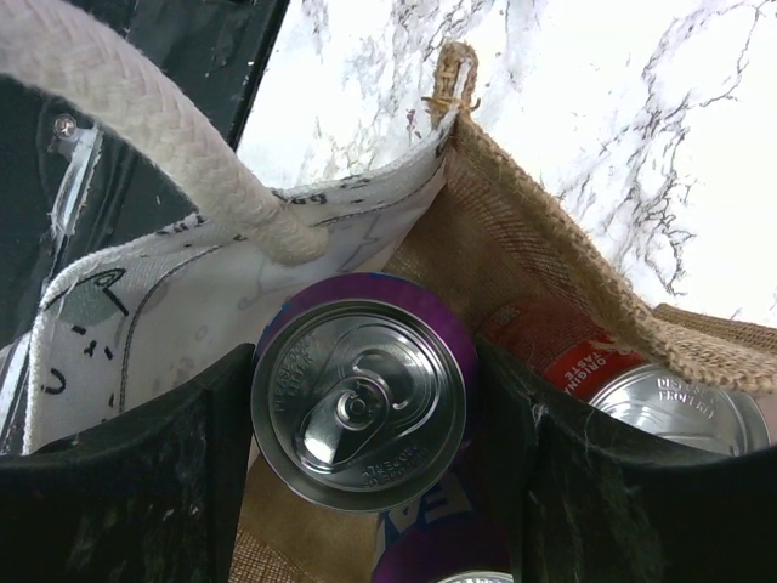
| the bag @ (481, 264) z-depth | 22.8 centimetres |
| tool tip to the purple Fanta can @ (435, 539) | 5.7 centimetres |
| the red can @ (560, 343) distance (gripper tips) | 5.7 centimetres |
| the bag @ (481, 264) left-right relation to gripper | right |
